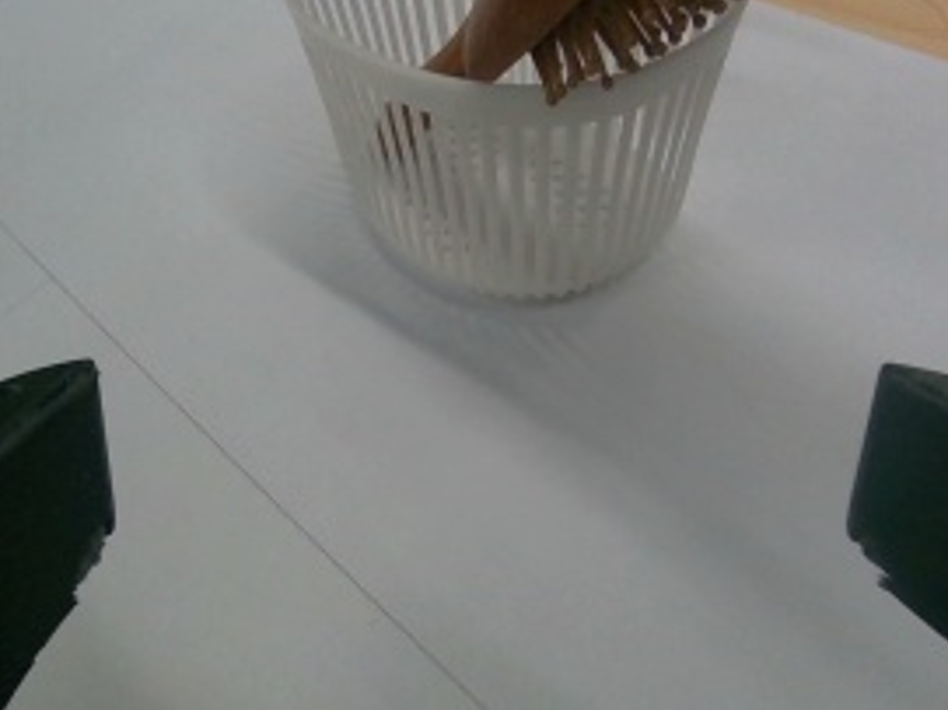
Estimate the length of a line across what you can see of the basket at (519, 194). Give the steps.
Real span: about 12.2 cm
Edge pixels: (305, 55), (686, 173)
Span in pixels = sqrt((686 - 305)^2 + (173 - 55)^2) = 399 px
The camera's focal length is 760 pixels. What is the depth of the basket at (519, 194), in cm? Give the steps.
Distance = focal length * real span / span in pixels = 760 * 12.2 / 399 = 23.2 cm
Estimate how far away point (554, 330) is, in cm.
25.5
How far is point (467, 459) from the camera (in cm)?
23.4
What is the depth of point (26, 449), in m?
0.073
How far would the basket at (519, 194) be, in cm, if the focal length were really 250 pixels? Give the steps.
Distance = focal length * real span / span in pixels = 250 * 12.2 / 399 = 7.6 cm
